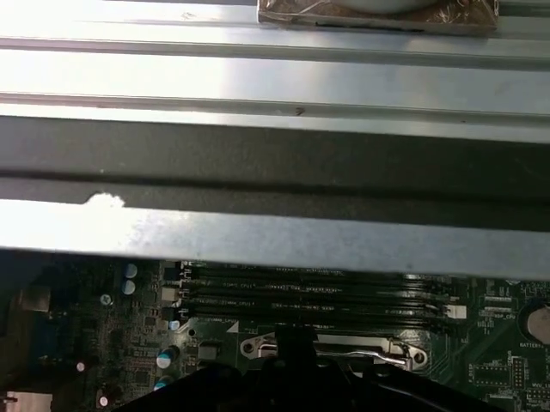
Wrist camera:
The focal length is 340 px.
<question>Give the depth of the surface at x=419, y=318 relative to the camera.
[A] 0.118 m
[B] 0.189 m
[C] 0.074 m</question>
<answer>B</answer>
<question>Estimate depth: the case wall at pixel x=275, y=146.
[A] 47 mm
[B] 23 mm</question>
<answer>A</answer>
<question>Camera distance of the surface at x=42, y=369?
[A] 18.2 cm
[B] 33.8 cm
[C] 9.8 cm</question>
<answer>A</answer>
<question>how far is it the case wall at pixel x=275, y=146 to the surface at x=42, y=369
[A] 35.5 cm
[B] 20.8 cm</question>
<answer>B</answer>
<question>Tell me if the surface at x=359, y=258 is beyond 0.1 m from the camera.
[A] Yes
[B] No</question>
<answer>B</answer>
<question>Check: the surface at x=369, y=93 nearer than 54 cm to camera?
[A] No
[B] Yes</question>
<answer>B</answer>
